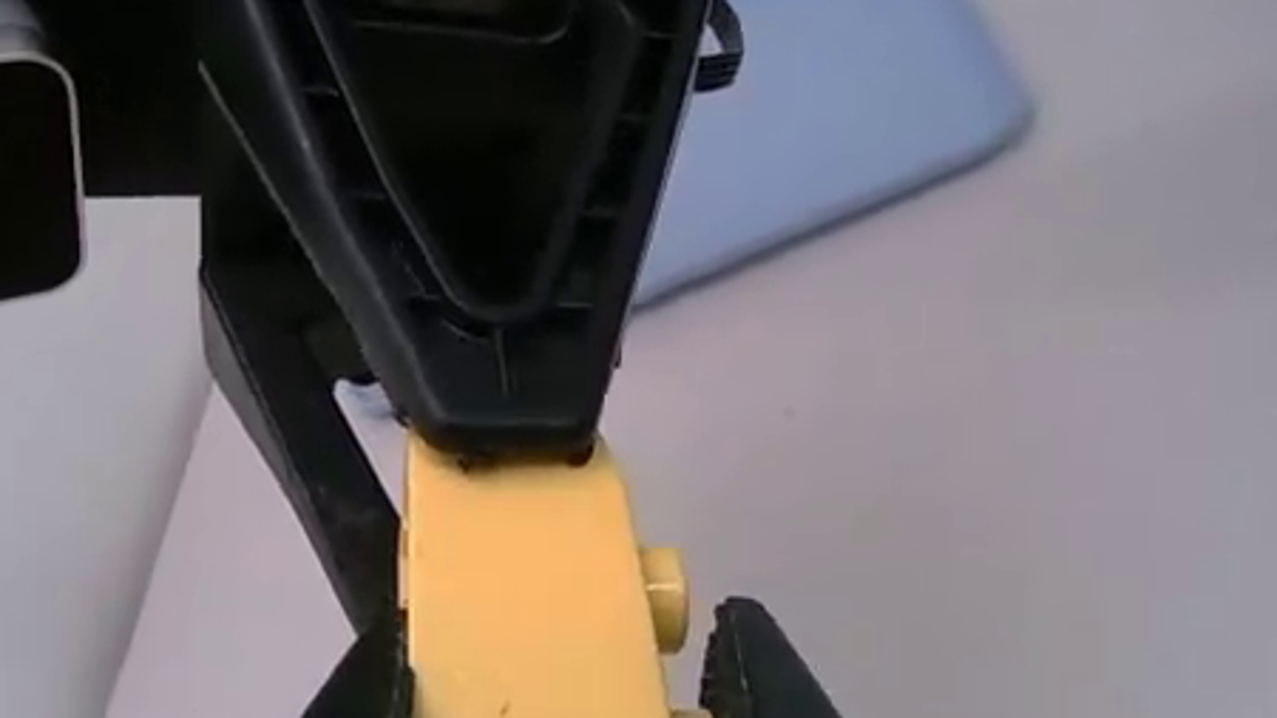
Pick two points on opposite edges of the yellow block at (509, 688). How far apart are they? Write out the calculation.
Actual size ≈ 1.9 cm
Opposite edges: (411, 690), (664, 685)
Size in the image = sqrt((664 - 411)^2 + (690 - 685)^2) = 253 px
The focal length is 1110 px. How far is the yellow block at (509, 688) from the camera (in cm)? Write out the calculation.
Depth = focal length * actual size / size in the image = 1110 * 1.9 / 253 = 8.3 cm
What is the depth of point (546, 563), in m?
0.091
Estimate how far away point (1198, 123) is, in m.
0.445
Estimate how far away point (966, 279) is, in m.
0.455
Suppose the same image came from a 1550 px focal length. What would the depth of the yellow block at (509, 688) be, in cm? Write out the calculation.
Depth = focal length * actual size / size in the image = 1550 * 1.9 / 253 = 11.6 cm
